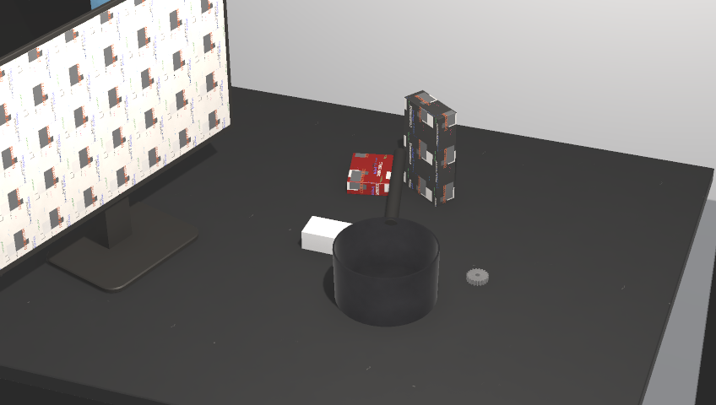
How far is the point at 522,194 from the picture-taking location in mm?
2941

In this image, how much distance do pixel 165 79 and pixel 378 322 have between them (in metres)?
0.54

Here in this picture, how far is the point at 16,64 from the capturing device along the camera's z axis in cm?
245.7

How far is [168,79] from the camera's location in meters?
2.75

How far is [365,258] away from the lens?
274.8 cm

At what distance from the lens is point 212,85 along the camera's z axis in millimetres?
2854

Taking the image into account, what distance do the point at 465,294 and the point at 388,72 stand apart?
28.24 inches

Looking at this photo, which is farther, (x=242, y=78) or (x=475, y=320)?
(x=242, y=78)

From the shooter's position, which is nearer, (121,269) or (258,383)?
(258,383)

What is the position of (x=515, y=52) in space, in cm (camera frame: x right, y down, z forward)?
(29.7, -28.3, 316.5)

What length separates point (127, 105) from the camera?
269.3 cm

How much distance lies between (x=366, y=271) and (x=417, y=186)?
0.25 meters

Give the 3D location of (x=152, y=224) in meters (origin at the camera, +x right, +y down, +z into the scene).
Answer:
(-0.350, 0.037, 2.856)

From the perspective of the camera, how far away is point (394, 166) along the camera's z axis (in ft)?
9.20

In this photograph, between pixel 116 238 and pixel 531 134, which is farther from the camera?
pixel 531 134

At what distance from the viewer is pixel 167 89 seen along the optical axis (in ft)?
9.05

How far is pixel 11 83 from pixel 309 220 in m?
0.59
